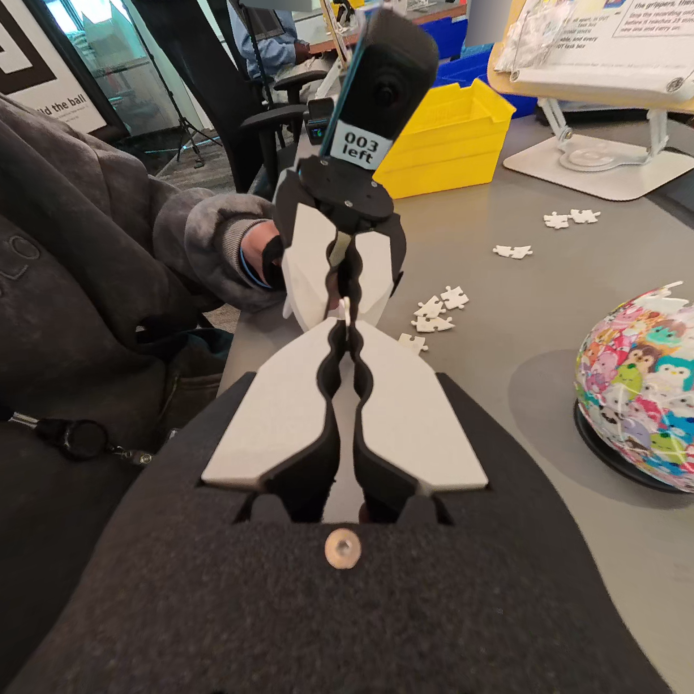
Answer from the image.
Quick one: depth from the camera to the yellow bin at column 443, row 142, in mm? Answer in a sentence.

The yellow bin at column 443, row 142 lies at roughly 451 mm from the camera.

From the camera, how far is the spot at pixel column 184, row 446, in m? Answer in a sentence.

The distance between the lens and the spot at pixel column 184, row 446 is 0.070 m.

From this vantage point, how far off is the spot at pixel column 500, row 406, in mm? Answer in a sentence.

The range from the camera to the spot at pixel column 500, row 406 is 261 mm.

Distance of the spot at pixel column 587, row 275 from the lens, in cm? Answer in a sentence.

In camera coordinates, the spot at pixel column 587, row 275 has a depth of 33.7 cm.

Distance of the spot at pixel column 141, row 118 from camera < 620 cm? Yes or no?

yes

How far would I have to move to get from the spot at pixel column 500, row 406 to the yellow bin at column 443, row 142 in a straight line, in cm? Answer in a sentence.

The direct distance between the spot at pixel column 500, row 406 and the yellow bin at column 443, row 142 works out to 41.6 cm.

